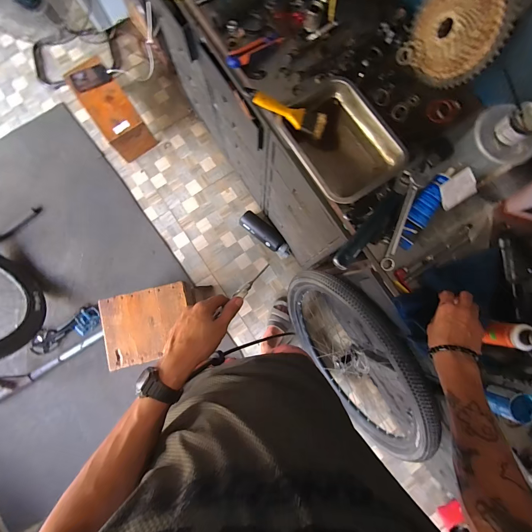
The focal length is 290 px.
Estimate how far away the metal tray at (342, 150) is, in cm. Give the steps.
Edge pixels: (305, 95), (374, 190)
True span ≈ 24.5 cm
Span in the image = √((374 - 305)² + (190 - 95)²) = 117 px
Depth = focal length × true span / span in the image = 290 × 24.5 / 117 = 60.7 cm
